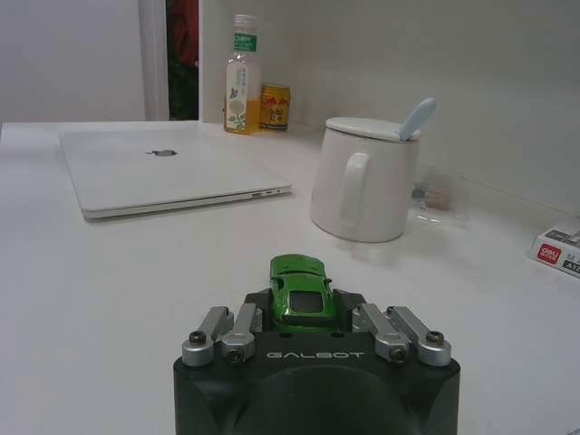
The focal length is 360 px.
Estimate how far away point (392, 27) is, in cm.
60.6
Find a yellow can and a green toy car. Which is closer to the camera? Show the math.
Yellow can: pixel (275, 104), depth ~ 69.5 cm
Green toy car: pixel (303, 305), depth ~ 19.3 cm
Compare the depths: 19.3 < 69.5
Closer: green toy car
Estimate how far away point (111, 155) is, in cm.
44.6
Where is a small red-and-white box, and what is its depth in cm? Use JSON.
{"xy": [556, 246], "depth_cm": 30.1}
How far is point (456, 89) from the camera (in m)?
0.533
